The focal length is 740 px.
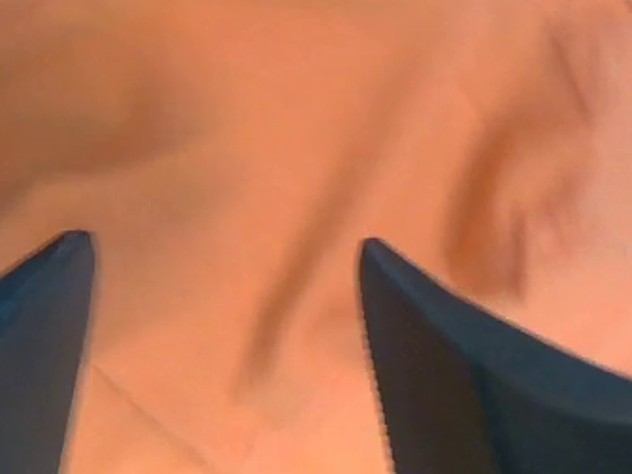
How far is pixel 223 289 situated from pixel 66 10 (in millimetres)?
91

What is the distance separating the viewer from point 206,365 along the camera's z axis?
8.66 inches

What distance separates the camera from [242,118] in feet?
0.596

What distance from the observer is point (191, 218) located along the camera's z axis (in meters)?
0.189

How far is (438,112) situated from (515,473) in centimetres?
15.5

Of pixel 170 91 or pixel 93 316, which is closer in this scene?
pixel 170 91

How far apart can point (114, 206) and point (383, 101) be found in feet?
0.257

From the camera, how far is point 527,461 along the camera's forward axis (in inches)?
2.72

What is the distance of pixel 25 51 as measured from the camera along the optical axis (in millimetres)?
144

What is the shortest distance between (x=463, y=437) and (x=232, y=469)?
17.8cm

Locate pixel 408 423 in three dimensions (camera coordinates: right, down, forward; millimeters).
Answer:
(13, 27, 112)

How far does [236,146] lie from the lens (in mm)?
185

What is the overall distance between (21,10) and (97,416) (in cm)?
11.7

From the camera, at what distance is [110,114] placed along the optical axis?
162 millimetres

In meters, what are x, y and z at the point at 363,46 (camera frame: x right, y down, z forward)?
(0.012, -0.049, 0.189)

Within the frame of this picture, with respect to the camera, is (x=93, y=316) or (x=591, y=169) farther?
(x=591, y=169)

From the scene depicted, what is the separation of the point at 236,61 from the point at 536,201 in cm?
13.1

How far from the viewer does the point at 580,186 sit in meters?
0.269

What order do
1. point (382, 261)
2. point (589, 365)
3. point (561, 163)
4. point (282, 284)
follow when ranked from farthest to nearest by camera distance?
point (561, 163) → point (282, 284) → point (382, 261) → point (589, 365)

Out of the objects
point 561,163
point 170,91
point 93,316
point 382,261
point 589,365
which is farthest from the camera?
point 561,163

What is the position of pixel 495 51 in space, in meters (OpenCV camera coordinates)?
(0.051, -0.053, 0.215)

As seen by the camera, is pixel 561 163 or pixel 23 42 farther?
pixel 561 163

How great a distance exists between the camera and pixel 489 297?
27.5 cm
